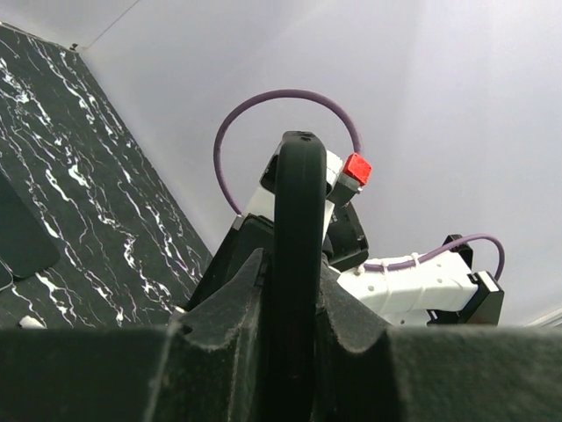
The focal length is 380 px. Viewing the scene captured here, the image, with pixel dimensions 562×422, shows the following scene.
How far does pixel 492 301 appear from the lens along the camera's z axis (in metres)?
0.425

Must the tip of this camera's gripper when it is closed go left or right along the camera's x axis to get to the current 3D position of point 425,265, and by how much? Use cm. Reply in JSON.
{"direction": "right", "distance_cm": 16.3}

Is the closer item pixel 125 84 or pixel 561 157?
pixel 561 157

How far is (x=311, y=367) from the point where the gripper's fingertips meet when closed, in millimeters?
61

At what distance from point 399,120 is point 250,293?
0.717 m

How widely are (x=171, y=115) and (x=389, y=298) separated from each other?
0.642 metres

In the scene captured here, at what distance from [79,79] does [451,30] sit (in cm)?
72.0

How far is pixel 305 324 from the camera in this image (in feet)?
0.298

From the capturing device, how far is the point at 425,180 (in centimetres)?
75.2

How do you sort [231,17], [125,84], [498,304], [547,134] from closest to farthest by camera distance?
[498,304] < [547,134] < [231,17] < [125,84]

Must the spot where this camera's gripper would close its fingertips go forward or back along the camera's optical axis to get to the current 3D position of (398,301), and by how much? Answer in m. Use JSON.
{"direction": "forward", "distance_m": 0.256}

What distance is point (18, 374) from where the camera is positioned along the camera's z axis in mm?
32

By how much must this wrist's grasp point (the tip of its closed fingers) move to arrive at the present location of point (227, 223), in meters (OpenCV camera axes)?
(-0.120, 0.009, 0.705)

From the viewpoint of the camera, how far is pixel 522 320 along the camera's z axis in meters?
0.759

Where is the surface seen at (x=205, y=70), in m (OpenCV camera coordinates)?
(-0.159, -0.296, 0.809)

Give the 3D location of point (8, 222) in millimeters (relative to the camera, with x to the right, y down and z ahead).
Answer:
(-303, 13, 429)

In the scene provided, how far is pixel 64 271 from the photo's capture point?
1.531ft

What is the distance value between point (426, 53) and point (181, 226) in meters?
0.586

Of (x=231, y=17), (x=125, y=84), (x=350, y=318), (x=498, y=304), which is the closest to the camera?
(x=350, y=318)

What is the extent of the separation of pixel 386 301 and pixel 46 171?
484 millimetres

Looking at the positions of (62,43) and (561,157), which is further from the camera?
(62,43)

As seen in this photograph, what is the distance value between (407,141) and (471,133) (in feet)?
0.389

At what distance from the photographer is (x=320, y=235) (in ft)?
0.301

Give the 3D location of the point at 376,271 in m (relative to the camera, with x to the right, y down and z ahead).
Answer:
(0.103, 0.065, 0.404)

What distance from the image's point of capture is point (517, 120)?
0.694 meters

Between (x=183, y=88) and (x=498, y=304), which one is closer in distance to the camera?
(x=498, y=304)

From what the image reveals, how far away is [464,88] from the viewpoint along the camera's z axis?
2.312ft
